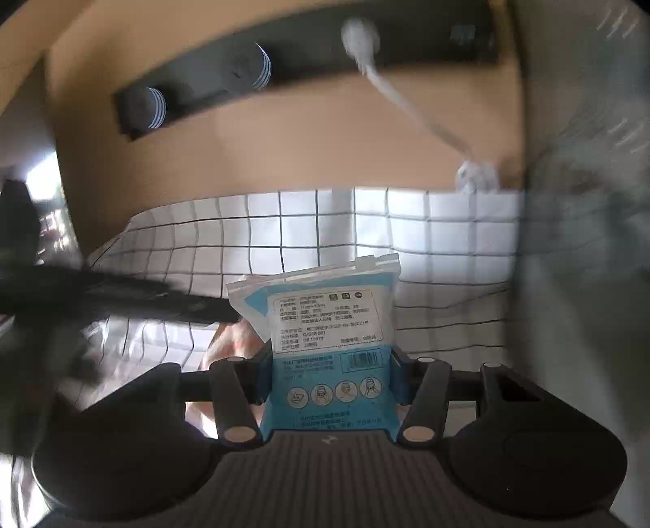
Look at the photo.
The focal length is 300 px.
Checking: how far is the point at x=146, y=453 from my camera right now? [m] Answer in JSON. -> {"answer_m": 0.04}
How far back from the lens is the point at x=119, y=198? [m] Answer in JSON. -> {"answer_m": 0.38}
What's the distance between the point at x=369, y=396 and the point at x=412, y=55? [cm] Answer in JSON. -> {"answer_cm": 29}
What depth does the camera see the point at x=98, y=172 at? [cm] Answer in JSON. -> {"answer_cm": 36}
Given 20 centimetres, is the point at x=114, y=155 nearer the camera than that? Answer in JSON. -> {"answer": false}
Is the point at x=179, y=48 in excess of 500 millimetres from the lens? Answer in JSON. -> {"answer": false}
